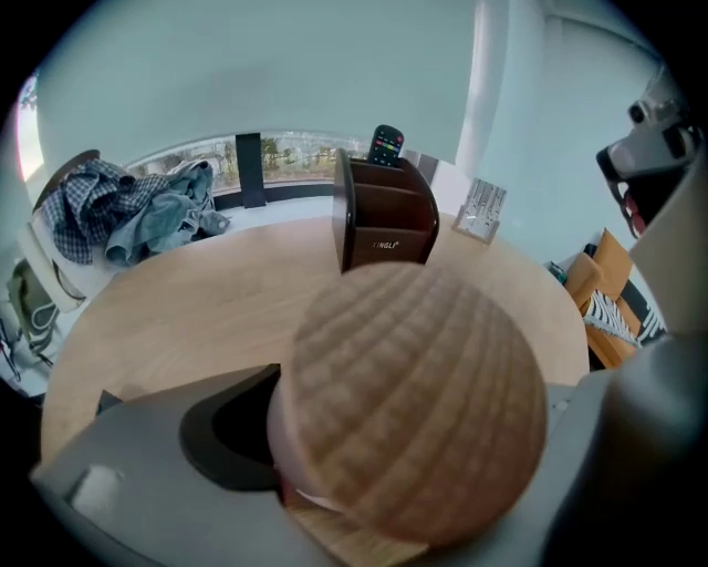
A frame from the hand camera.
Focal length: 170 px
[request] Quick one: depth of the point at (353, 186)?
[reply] Roughly 15.2 centimetres.
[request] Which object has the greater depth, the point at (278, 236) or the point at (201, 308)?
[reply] The point at (278, 236).
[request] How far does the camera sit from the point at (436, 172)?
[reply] Roughly 81.4 centimetres.
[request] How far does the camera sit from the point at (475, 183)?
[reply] Roughly 30.5 centimetres.
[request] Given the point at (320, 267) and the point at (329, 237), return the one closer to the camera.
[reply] The point at (320, 267).
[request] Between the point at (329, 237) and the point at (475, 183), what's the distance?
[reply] Roughly 36.4 centimetres.
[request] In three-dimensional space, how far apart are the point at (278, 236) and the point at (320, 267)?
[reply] Roughly 10.0 centimetres.
